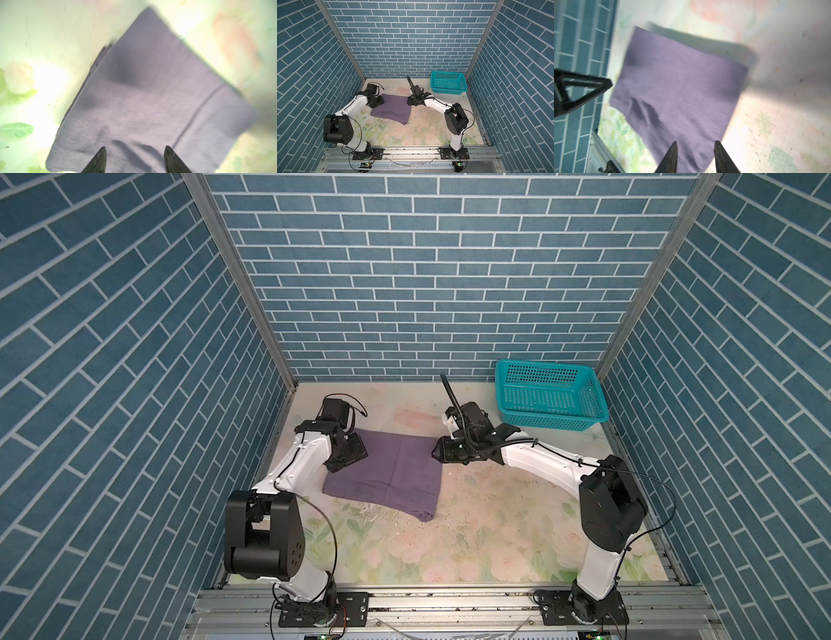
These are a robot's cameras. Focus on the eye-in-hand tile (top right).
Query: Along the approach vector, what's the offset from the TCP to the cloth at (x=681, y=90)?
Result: 12 centimetres.
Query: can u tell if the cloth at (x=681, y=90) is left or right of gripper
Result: left
